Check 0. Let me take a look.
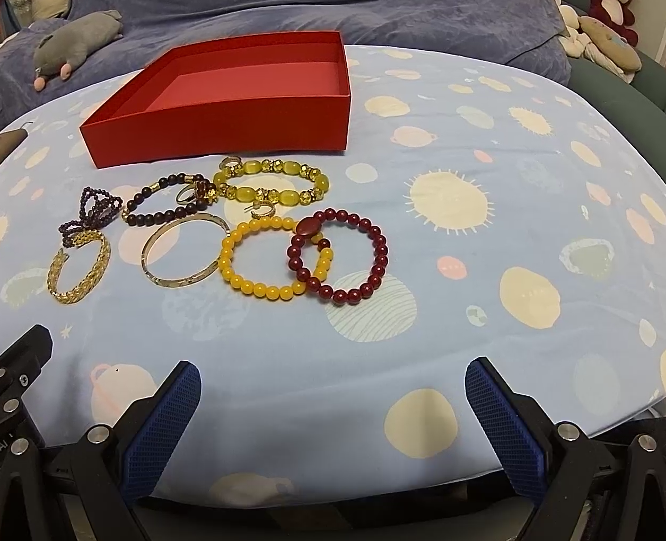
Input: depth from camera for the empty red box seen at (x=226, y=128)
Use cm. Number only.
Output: 23.3
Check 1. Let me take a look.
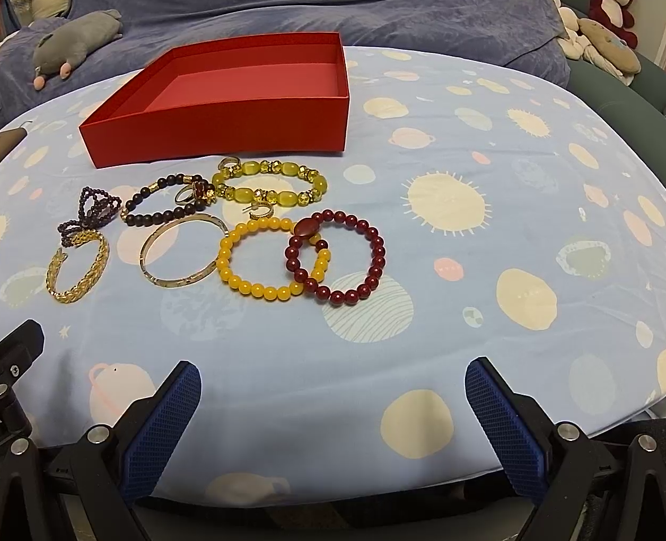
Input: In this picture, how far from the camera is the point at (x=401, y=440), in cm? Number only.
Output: 13.5
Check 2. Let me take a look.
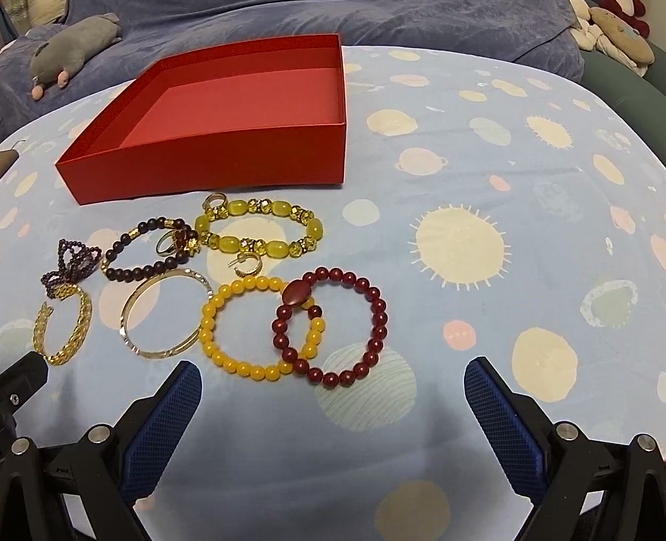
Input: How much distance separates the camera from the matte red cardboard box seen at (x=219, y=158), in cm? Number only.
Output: 20.5
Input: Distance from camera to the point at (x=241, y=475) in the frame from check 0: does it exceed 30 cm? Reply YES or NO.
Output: NO
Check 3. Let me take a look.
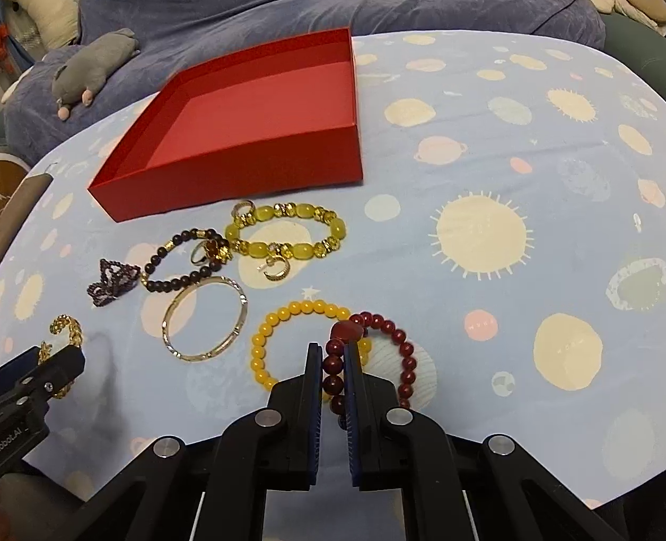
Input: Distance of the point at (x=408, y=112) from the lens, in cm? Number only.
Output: 27.6
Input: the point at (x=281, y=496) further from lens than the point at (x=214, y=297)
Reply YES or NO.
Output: NO
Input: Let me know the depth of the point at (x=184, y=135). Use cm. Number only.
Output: 33.5
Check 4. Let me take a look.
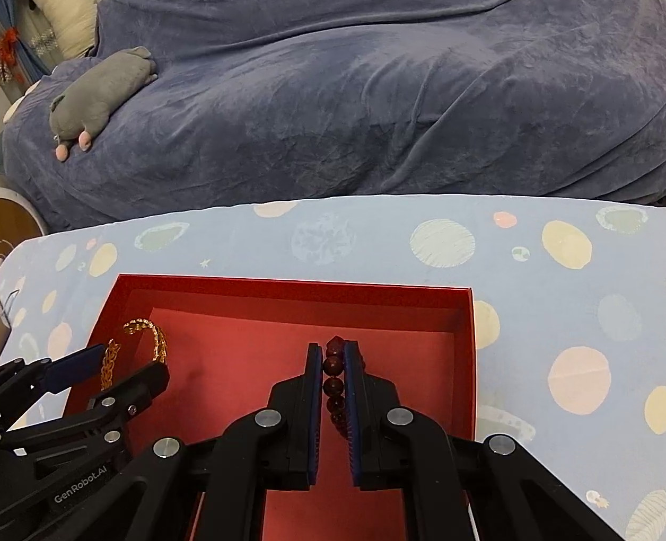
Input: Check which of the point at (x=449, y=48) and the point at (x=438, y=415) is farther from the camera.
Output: point at (x=449, y=48)
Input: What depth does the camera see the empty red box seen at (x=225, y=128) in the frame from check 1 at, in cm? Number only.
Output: 23.3
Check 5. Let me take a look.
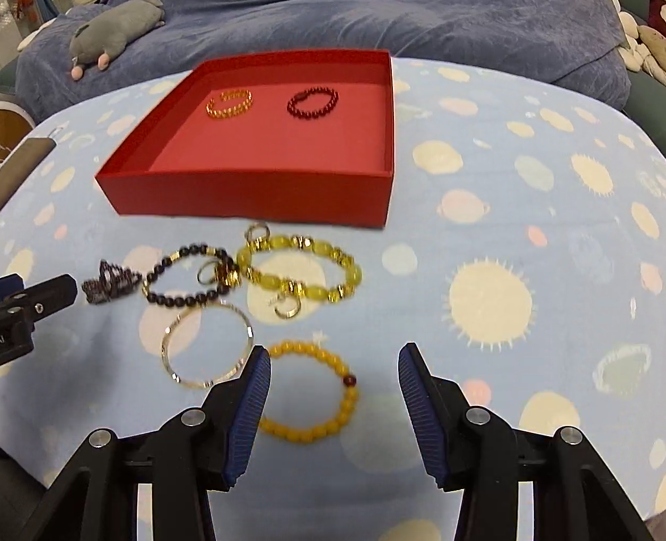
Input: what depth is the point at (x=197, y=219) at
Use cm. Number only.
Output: 25.0
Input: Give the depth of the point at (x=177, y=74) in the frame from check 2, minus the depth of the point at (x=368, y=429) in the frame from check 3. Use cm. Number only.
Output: 27.9
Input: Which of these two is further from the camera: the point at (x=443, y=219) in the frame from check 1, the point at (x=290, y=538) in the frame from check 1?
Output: point at (x=443, y=219) in the frame from check 1
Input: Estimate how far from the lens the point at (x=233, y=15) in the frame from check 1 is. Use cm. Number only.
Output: 83.7
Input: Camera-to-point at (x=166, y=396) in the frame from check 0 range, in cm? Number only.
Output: 8.5
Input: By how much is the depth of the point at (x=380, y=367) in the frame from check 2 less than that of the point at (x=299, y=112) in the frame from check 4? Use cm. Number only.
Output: 45.3
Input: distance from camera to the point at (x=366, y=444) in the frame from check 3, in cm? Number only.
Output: 6.7
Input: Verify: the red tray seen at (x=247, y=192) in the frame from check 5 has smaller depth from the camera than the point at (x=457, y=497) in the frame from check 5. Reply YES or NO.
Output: NO
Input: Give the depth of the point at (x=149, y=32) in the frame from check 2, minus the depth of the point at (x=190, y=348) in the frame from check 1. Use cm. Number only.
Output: 72.9
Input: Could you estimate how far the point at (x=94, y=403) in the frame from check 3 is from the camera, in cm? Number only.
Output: 17.9
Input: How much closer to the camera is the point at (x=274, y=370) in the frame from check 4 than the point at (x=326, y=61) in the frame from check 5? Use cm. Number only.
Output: 14.1
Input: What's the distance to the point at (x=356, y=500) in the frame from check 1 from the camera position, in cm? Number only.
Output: 12.4
